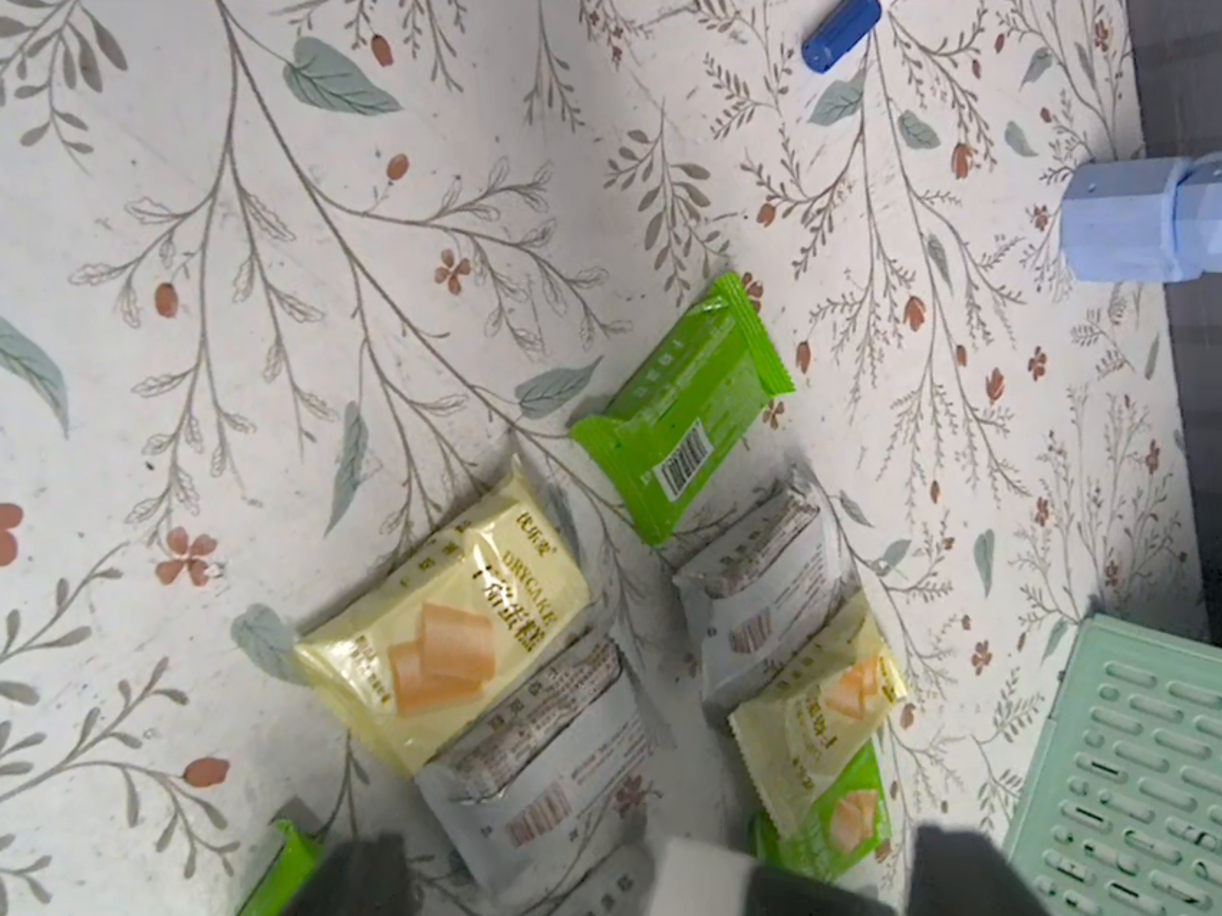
Operator: From the camera's angle, does the small green packet at (843, 830) head right if it's pushed at the pale yellow packet at (451, 628)?
Robot: no
Operator: Would choosing the pale yellow packet at (451, 628) be an error if the request was for whichever of the pale yellow packet at (451, 628) and the small green packet at (843, 830) is further left in the image?
Robot: no
Operator: After rotating the image 180 degrees, would the pale yellow packet at (451, 628) be shown lower than the small green packet at (843, 830)?
Robot: yes
